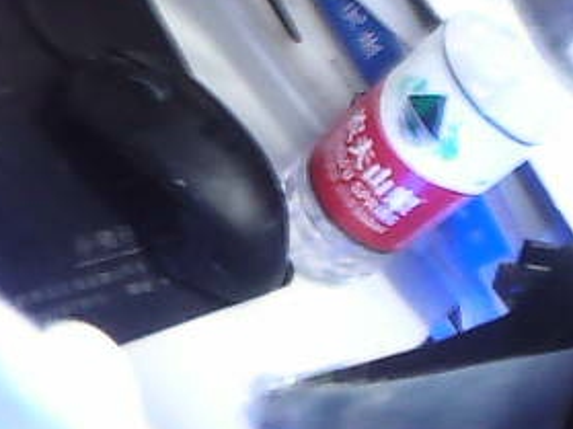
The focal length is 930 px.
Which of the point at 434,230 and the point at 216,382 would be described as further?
the point at 434,230

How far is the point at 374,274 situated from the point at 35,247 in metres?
0.169

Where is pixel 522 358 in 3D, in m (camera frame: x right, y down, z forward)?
(0.048, 0.029, 0.187)

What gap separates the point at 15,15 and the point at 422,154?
0.178 metres

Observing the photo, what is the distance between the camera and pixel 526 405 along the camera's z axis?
0.192 metres

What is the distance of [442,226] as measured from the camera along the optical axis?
1.460ft

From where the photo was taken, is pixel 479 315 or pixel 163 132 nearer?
pixel 163 132

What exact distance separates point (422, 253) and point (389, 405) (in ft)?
0.968

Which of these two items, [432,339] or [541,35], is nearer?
[541,35]

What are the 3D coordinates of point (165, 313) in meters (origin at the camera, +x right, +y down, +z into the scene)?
(-0.046, 0.038, 0.367)

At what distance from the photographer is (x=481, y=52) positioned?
0.336m

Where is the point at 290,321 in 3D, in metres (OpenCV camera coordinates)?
(0.002, 0.046, 0.405)

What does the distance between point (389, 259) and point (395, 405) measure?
0.804ft

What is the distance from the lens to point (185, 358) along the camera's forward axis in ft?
1.197

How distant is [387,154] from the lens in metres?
0.372

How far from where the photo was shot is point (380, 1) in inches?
16.68

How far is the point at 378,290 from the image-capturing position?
1.465ft

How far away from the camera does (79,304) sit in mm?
347

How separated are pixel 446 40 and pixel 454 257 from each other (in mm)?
140

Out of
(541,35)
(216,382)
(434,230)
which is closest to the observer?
(541,35)

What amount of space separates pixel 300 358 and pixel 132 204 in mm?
96

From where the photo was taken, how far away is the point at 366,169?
1.250 feet

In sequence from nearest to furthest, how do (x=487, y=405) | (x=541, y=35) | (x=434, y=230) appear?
(x=487, y=405)
(x=541, y=35)
(x=434, y=230)
